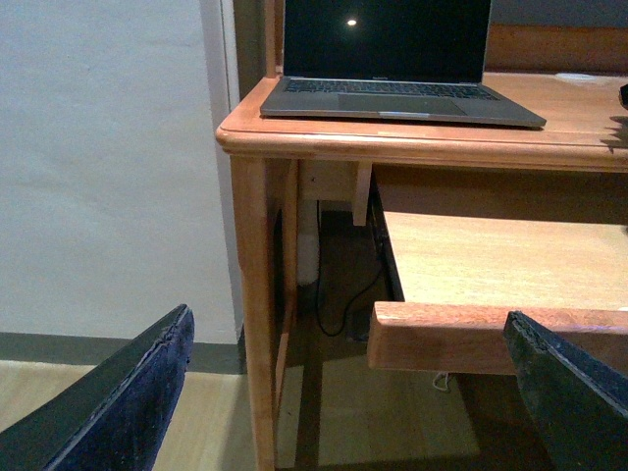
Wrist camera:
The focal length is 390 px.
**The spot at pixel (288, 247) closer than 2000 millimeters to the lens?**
Yes.

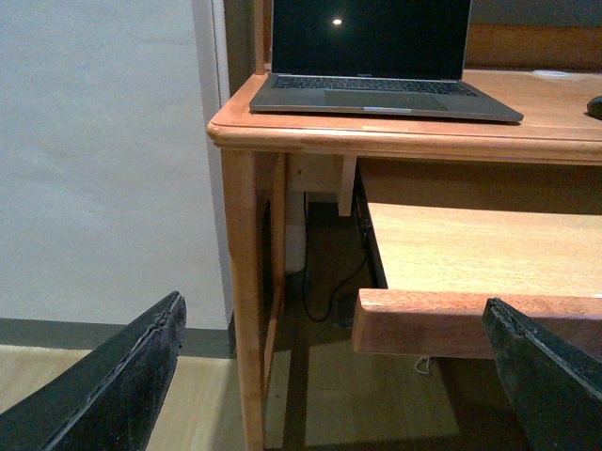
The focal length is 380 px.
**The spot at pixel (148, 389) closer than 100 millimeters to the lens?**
Yes.

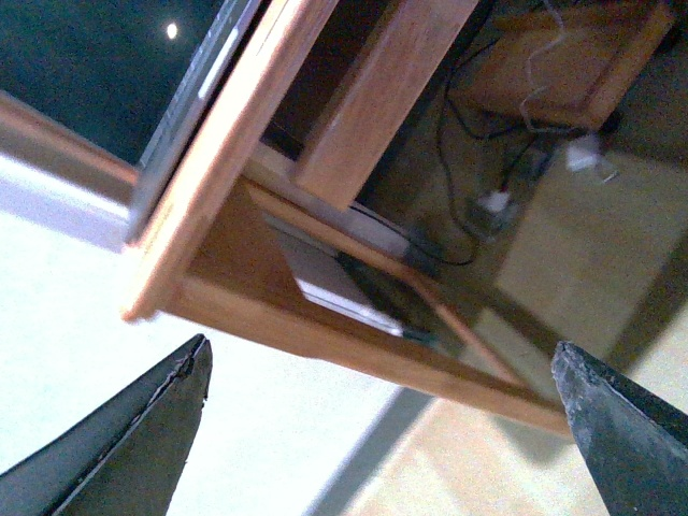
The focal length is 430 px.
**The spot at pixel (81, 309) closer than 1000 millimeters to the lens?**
Yes.

